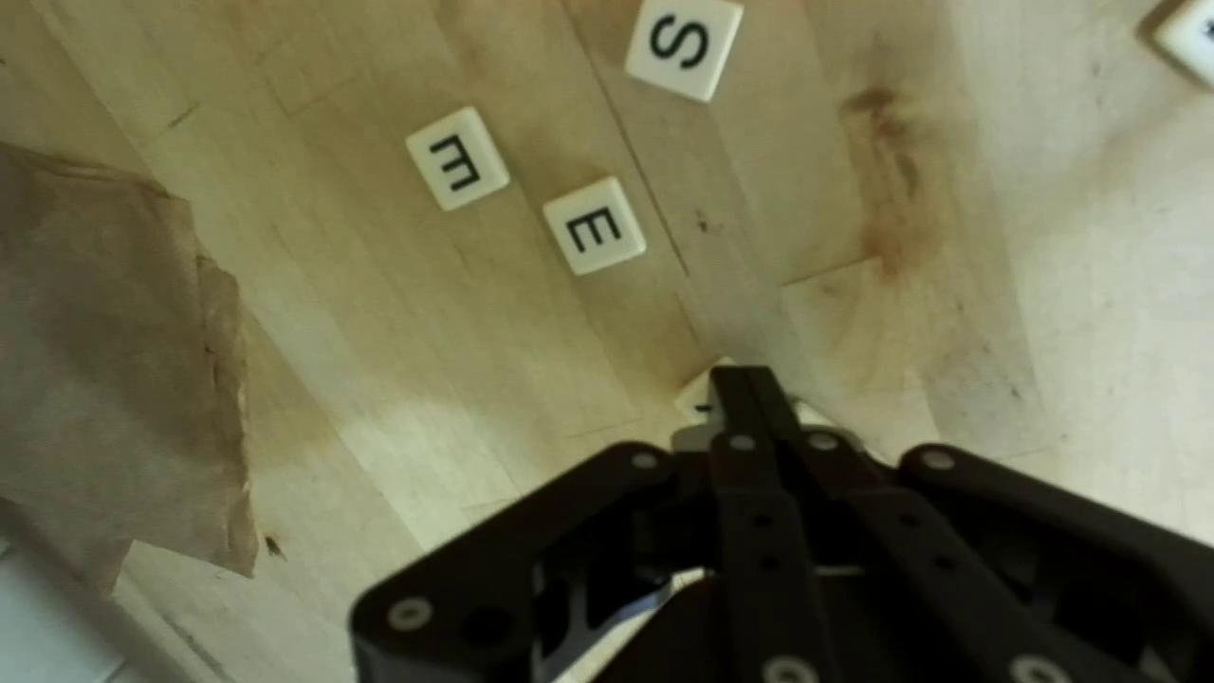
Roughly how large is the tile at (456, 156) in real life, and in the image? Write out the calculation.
Actual size: about 1.9 cm
Edges: (438, 120), (477, 198)
Size in the image = sqrt((477 - 438)^2 + (198 - 120)^2) = 87 px
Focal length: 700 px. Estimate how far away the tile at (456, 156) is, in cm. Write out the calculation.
Depth = focal length * actual size / size in the image = 700 * 1.9 / 87 = 15.3 cm
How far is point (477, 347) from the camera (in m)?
0.188
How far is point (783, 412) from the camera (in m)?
0.143
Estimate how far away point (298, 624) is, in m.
0.270
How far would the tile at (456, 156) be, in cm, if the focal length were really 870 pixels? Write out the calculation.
Depth = focal length * actual size / size in the image = 870 * 1.9 / 87 = 19.0 cm
